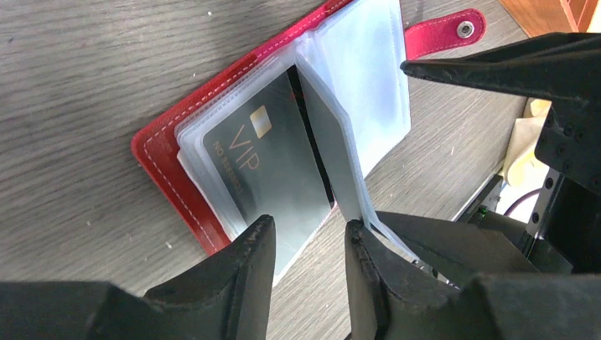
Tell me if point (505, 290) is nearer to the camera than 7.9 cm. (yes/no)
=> Yes.
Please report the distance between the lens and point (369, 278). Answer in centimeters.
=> Approx. 8.2 cm.
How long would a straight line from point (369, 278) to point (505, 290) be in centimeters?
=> Approx. 5.1 cm.
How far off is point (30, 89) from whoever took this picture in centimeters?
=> Approx. 9.5 cm.
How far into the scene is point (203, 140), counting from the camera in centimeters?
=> Approx. 12.6 cm.
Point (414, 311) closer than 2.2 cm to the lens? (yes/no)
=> No.
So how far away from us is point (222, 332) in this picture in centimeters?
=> Approx. 6.5 cm.
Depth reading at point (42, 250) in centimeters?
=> Approx. 10.7 cm.
